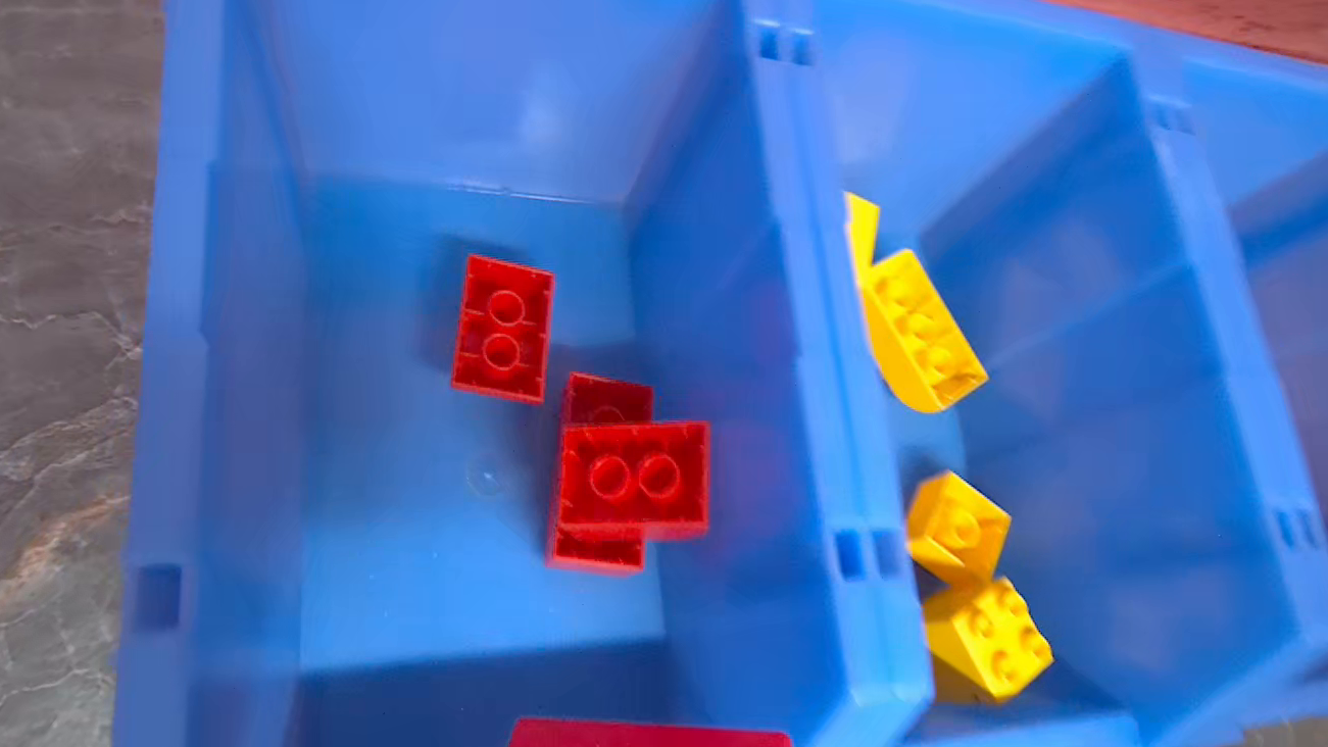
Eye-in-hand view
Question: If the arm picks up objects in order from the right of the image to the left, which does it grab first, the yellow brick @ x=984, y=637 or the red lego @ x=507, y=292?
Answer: the yellow brick

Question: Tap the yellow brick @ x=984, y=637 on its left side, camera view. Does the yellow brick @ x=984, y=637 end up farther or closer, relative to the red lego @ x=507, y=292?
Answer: farther

